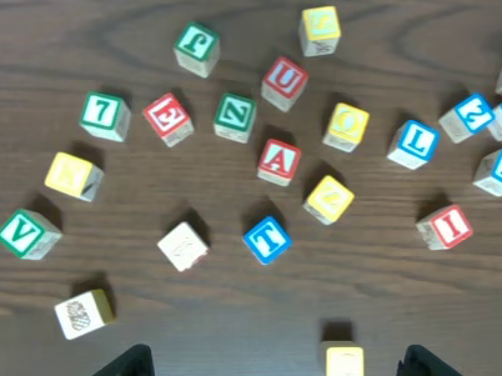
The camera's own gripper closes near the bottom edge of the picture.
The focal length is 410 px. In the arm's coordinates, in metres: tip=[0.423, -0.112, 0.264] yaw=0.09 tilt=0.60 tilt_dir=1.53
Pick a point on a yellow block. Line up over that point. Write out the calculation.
Yellow block: at (322, 24)
Where the gripper would land: (243, 305)
Error right in the image ≈ 0.064 m
Error up in the image ≈ 0.250 m
Image right, in the arm's axes = (cos(yaw), sin(yaw)) = (cos(0.09), sin(0.09)) = (0.996, 0.090)
Image up, in the arm's axes = (-sin(yaw), cos(yaw)) = (-0.090, 0.996)
Move = error right * image right + error up * image up = 0.064 * (0.996, 0.090) + 0.250 * (-0.090, 0.996) = (0.041, 0.255) m
Goal = tip + move = (0.423, -0.112) + (0.041, 0.255) = (0.464, 0.143) m
Length of the move = sqrt(0.041^2 + 0.255^2) = 0.258 m
Lined up already (within 0.02 m)? 0.258 >= 0.02, so no
